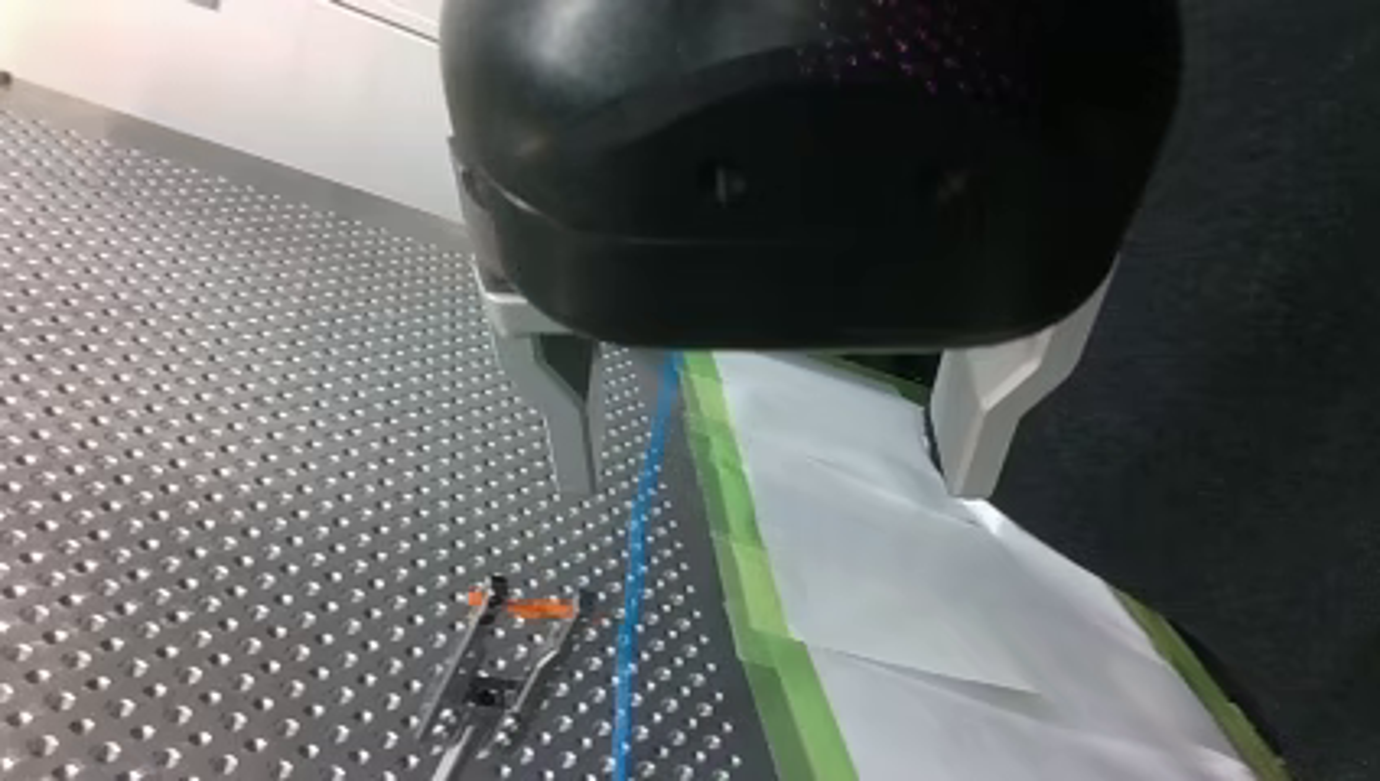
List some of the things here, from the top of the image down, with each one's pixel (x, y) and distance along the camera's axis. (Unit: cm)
white paper sheet: [945, 639]; 67.7 cm
green tape: [1170, 645]; 82.7 cm
green tape: [799, 720]; 53.7 cm

